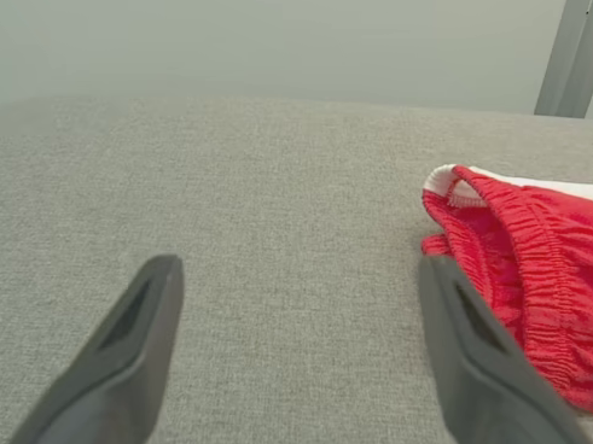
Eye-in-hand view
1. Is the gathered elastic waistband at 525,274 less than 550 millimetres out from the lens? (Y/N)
Y.
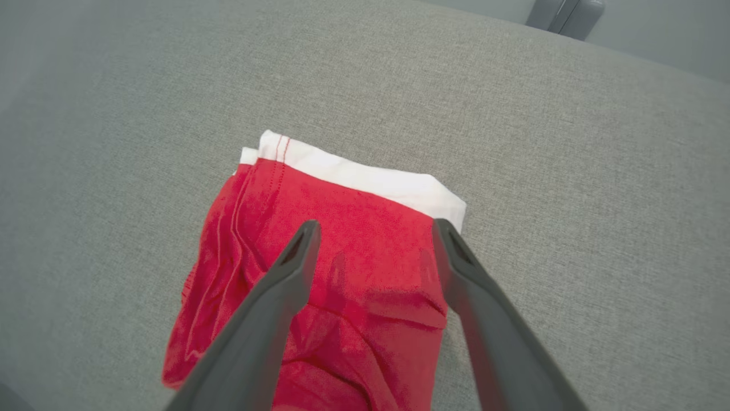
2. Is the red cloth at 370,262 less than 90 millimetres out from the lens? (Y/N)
N.
